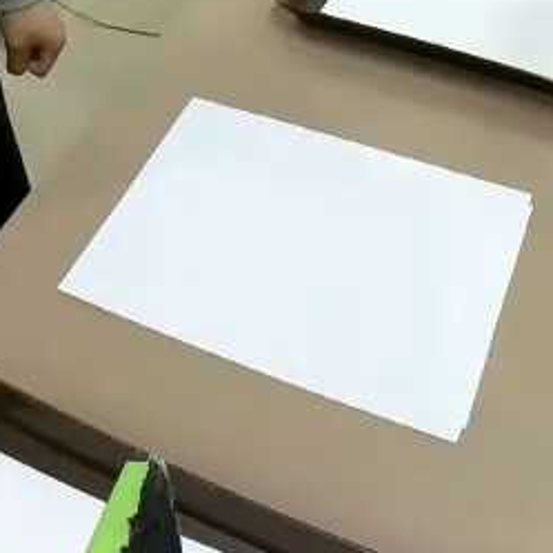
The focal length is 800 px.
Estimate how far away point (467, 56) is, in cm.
68.4
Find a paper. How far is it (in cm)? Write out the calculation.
Pixel: (336, 265)
Endpoints: (124, 195), (497, 320)
Size in the image = sqrt((497 - 124)^2 + (320 - 195)^2) = 393 px
Real size: about 29.6 cm
Distance from the camera = focal length * real size / size in the image = 800 * 29.6 / 393 = 60.3 cm
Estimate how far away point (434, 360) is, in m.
0.531
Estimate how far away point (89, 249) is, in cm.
56.6
